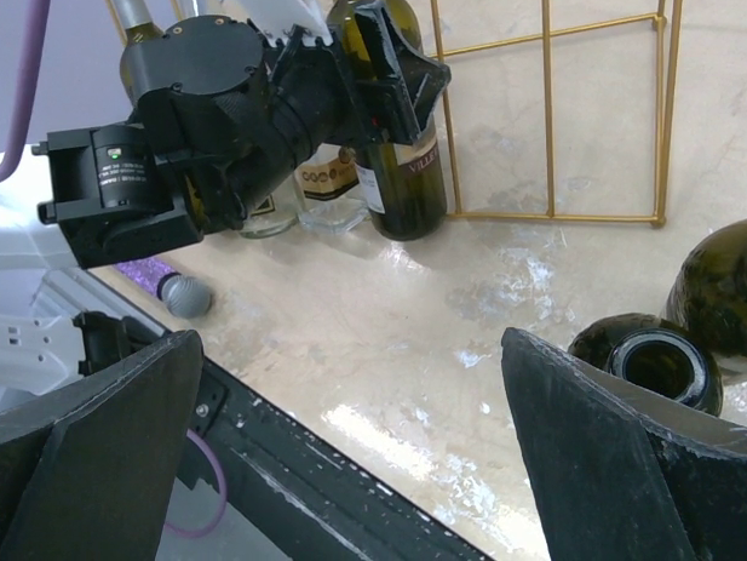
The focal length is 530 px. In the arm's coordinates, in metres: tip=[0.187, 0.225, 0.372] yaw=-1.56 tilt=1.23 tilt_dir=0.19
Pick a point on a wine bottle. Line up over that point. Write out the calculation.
Wine bottle: at (632, 343)
Where the gripper would land: (538, 444)
Offset right in the picture ~ 0.075 m
Offset up in the picture ~ 0.014 m
Picture right, in the arm's axes = (cos(yaw), sin(yaw)) = (cos(-1.56), sin(-1.56)) = (0.011, -1.000)
Picture up, in the arm's axes = (-sin(yaw), cos(yaw)) = (1.000, 0.011)
Move = offset right * picture right + offset up * picture up = 0.075 * (0.011, -1.000) + 0.014 * (1.000, 0.011) = (0.015, -0.075) m
Goal = tip + move = (0.187, 0.225) + (0.015, -0.075) = (0.202, 0.150) m
Distance to move = sqrt(0.015**2 + (-0.075)**2) = 0.076 m
Lined up before moving (within 0.02 m)? 0.076 >= 0.02, so no
